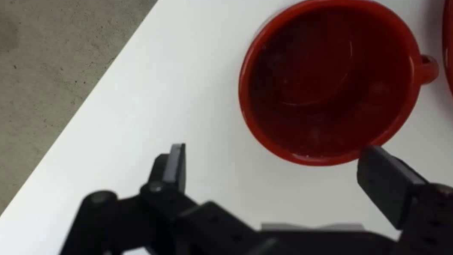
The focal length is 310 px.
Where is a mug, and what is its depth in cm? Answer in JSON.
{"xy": [330, 78], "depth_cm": 23.2}
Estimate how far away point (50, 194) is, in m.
0.31
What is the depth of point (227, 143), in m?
0.27
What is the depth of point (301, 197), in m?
0.28
